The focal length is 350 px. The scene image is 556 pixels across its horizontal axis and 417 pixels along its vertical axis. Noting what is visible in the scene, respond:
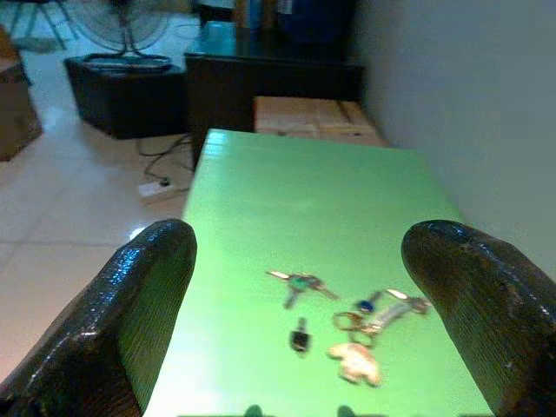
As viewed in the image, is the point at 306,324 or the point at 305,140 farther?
the point at 305,140

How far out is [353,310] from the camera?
1.347ft

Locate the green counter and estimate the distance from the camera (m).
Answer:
(304, 209), 0.550 m

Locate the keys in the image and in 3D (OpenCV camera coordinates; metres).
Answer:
(347, 317), at (0.079, 0.127, 0.402)

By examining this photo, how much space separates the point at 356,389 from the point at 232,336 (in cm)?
13.4

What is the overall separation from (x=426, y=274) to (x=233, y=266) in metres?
0.369

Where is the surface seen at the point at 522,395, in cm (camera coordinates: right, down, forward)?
(4.4, 3.4, 6.4)

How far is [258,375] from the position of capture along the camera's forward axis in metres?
0.341

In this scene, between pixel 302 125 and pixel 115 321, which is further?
pixel 302 125

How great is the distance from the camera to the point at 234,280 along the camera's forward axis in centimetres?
42.7

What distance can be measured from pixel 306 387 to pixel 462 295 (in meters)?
0.301

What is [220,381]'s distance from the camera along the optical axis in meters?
0.333

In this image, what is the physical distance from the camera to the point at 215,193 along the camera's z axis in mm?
557

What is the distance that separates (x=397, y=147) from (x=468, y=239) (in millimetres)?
795

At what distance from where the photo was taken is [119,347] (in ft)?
0.204

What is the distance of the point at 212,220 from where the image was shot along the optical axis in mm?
507

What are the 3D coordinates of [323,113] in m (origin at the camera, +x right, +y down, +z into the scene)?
(0.120, -0.252, 0.946)

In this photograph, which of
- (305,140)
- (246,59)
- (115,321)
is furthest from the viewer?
(246,59)

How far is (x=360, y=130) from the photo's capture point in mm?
888
